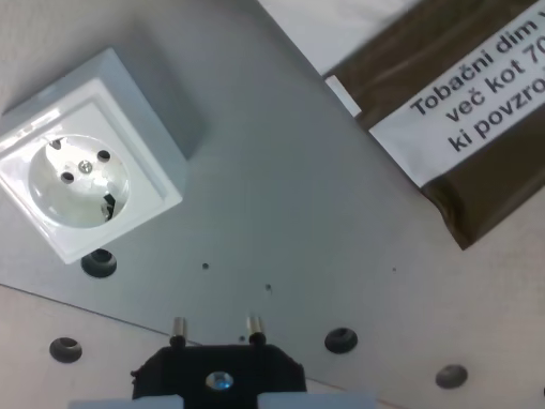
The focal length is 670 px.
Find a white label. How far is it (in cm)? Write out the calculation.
Location: (494, 89)
Edge pixels: (457, 64), (506, 129)
Span in pixels = sqrt((506 - 457)^2 + (129 - 64)^2) = 81 px
Physical span: about 3.4 cm
Depth = focal length * physical span / span in pixels = 670 * 3.4 / 81 = 28.1 cm
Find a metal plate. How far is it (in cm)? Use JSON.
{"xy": [313, 233], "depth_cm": 32.9}
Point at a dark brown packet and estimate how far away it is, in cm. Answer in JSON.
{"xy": [470, 6], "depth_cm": 27.5}
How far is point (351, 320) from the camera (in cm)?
35.3
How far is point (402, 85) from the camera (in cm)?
28.9
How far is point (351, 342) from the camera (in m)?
0.360
